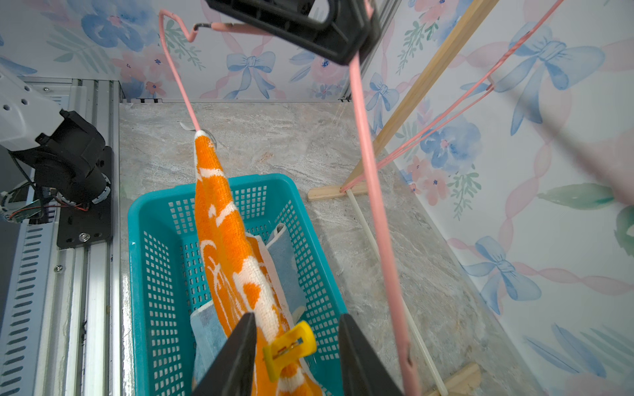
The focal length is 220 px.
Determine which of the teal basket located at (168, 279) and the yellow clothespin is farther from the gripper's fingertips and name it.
The teal basket.
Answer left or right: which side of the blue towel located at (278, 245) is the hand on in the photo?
Right.
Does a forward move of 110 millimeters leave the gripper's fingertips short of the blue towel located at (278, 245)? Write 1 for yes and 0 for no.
1
